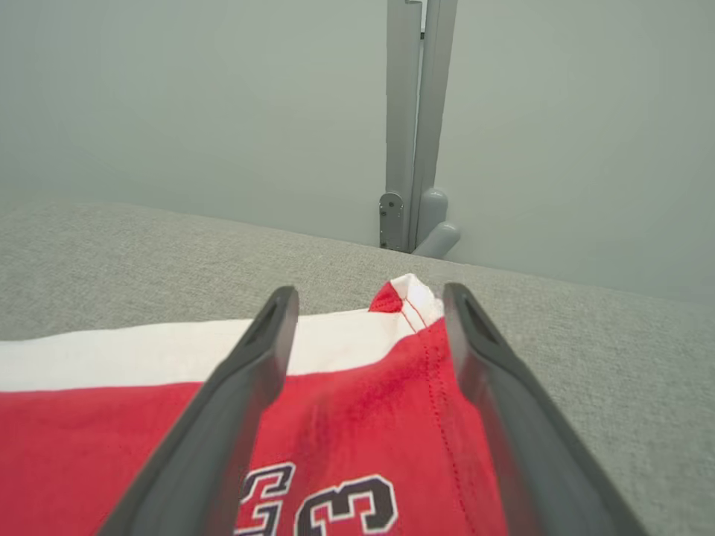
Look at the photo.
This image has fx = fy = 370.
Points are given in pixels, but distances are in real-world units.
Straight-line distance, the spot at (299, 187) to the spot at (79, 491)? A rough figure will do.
493 mm

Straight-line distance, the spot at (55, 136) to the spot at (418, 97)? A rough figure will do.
663 mm

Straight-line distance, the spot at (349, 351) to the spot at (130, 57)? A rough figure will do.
577 mm

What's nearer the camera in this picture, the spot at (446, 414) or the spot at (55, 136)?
the spot at (446, 414)

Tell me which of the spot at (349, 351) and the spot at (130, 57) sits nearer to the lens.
the spot at (349, 351)

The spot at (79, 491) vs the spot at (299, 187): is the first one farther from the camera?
no

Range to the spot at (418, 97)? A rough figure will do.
450 mm

